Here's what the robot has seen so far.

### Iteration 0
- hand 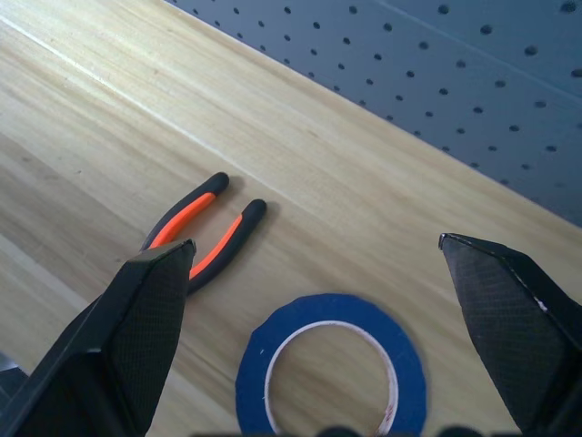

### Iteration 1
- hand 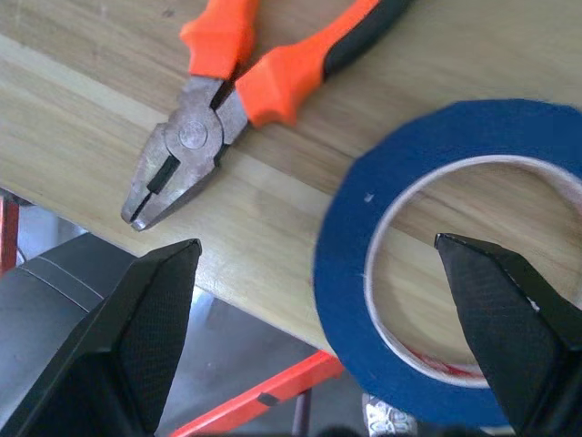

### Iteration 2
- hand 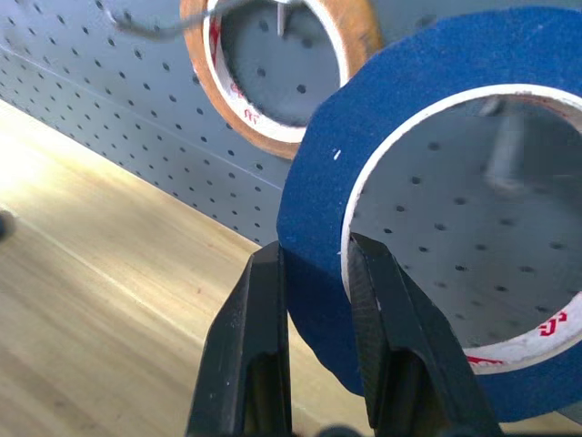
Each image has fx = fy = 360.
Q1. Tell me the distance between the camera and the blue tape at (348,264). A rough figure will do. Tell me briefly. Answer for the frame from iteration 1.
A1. 14cm, roughly.

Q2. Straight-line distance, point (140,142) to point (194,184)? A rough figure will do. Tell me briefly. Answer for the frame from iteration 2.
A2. Around 6cm, point to point.

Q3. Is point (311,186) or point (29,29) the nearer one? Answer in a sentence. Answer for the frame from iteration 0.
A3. The nearer one is point (311,186).

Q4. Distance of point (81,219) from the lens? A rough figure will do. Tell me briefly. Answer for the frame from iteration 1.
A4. Roughly 15cm.

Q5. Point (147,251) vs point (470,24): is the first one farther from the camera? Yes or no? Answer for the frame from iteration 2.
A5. yes

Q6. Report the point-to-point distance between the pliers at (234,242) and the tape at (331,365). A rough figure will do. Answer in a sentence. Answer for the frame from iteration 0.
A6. It's about 10cm.

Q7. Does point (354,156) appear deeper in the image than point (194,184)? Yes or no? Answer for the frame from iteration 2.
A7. no

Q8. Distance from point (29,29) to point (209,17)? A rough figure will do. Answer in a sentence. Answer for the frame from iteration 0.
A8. That's roughly 16cm.

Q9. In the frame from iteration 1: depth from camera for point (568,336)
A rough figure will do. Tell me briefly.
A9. 6cm from the camera.

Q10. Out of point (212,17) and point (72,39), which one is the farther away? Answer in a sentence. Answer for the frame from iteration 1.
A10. Point (72,39) is the more distant one.

